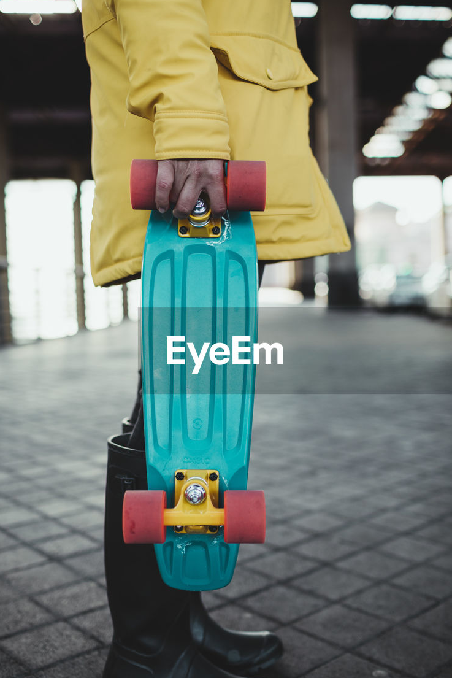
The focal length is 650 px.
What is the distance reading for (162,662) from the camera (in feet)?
4.58

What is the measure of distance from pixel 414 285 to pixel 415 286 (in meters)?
0.05

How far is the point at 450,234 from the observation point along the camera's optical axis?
74562 mm

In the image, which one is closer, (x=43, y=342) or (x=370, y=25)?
(x=43, y=342)

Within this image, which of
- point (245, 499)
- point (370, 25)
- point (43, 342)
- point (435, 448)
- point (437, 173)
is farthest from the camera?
point (437, 173)

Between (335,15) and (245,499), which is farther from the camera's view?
(335,15)

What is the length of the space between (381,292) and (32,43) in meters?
11.2

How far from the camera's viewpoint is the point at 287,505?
276 cm

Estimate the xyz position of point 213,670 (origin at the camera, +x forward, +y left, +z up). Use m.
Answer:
(1.41, 0.03, -0.73)

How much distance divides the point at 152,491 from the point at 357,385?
4761mm

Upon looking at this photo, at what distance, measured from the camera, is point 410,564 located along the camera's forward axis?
2165 millimetres

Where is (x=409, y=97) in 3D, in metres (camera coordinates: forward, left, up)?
(23.67, -6.64, 8.76)

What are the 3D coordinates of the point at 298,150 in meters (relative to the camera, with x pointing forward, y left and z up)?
(1.37, -0.15, 0.40)

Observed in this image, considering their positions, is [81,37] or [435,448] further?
[81,37]

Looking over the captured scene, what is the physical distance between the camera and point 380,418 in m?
4.46

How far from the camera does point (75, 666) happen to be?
1584mm

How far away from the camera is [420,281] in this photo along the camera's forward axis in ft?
59.1

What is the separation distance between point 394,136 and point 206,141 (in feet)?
102

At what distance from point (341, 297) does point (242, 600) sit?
15126 millimetres

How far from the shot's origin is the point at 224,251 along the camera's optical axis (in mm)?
1235

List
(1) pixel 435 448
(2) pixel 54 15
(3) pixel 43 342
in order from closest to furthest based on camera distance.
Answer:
(1) pixel 435 448 < (3) pixel 43 342 < (2) pixel 54 15

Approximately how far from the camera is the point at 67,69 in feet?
55.9

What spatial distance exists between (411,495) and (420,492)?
62mm
